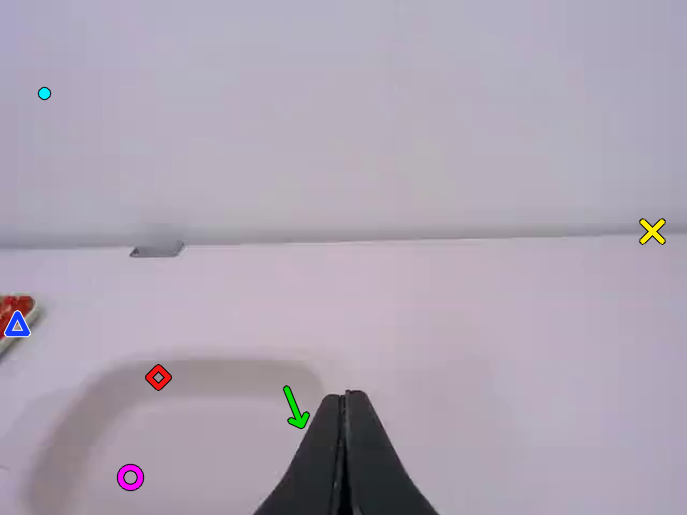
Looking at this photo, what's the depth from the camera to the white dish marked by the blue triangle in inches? 16.2 inches
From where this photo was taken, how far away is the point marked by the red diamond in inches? 13.2 inches
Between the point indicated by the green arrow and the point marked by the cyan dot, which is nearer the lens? The point indicated by the green arrow
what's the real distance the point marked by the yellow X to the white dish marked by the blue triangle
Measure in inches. 31.8 inches
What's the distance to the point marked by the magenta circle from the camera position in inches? 11.2 inches
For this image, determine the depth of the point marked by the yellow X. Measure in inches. 24.1 inches
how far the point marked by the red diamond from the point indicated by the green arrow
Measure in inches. 4.8 inches
